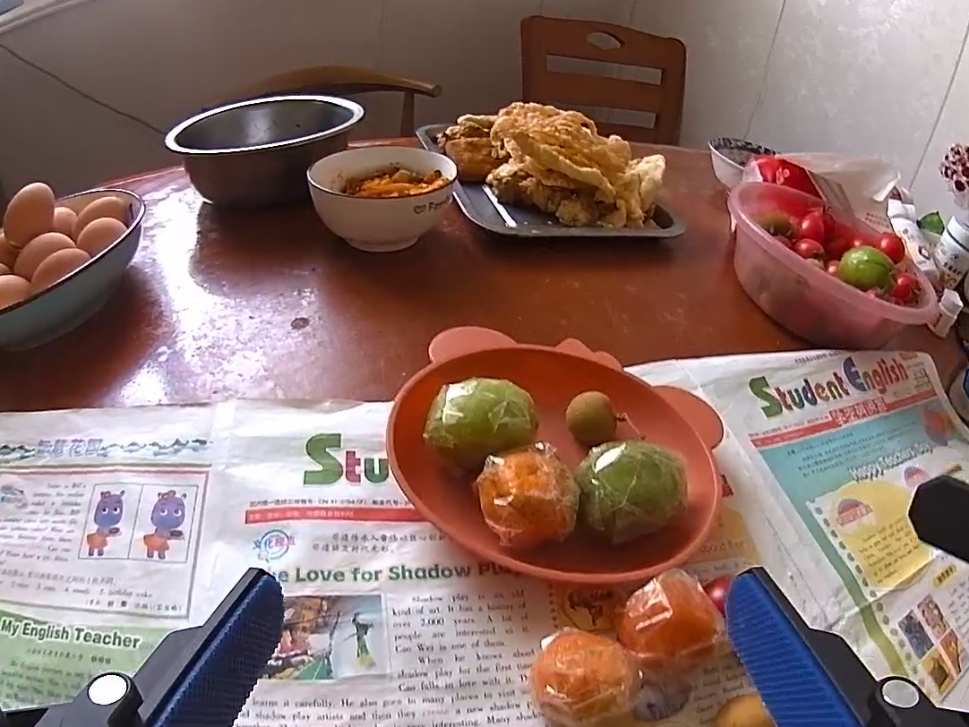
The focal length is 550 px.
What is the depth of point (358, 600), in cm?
21.2
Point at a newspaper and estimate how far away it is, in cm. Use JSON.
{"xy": [37, 548], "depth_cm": 19.5}
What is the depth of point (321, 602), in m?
0.21
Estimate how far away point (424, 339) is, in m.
0.34
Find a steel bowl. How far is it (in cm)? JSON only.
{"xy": [245, 151], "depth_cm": 36.3}
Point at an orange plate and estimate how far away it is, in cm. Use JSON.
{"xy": [673, 418], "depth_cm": 27.9}
